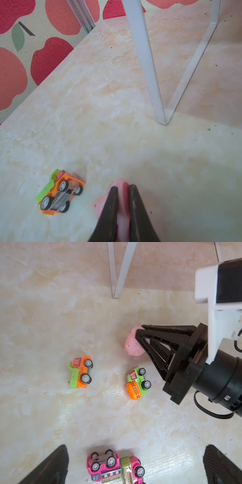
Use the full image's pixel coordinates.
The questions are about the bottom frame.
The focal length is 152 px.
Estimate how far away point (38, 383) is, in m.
0.233
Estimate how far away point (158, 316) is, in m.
0.313
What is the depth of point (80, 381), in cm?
22.7
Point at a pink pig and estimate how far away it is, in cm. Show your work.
Pixel: (131, 347)
Edges: (134, 327), (134, 356)
Span in the image = 356 − 327 = 29 px
Real span ≈ 4.5 cm
Distance from the camera = focal length × real span / span in the image = 152 × 4.5 / 29 = 23.6 cm
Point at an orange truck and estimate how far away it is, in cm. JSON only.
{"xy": [80, 372], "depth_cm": 22.8}
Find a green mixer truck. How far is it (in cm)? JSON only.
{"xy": [137, 382], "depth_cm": 25.3}
